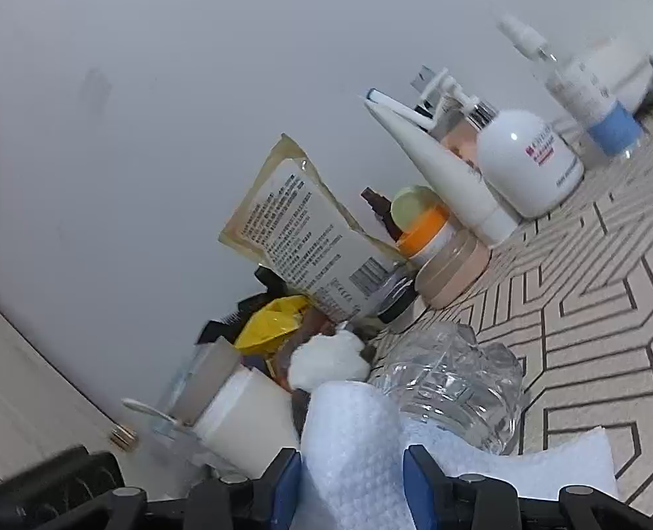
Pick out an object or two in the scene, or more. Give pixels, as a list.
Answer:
- clear bottle (454,383)

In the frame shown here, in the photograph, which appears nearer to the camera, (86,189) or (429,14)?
(429,14)

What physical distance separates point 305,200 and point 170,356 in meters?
0.546

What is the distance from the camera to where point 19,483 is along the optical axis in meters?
0.146

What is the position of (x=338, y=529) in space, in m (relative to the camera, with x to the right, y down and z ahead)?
(0.003, 0.068, 0.114)

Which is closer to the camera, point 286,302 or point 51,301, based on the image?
point 286,302

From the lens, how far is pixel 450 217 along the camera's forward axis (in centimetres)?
48.3

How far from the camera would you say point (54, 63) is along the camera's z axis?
69.7 centimetres

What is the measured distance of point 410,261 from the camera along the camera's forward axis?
496 mm

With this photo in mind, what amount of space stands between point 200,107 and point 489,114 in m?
0.422

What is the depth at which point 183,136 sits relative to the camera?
0.681 meters

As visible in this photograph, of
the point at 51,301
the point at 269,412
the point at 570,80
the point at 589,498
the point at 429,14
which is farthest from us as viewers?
the point at 51,301

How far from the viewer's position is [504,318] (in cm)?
30.1

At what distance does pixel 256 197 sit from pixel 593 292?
39.2cm

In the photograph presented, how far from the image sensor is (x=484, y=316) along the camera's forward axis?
0.334 m

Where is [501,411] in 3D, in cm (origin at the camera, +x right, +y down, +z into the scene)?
(7.6, 6.1, 19.4)

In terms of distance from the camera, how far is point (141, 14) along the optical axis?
60.6 centimetres

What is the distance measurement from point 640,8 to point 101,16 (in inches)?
28.07
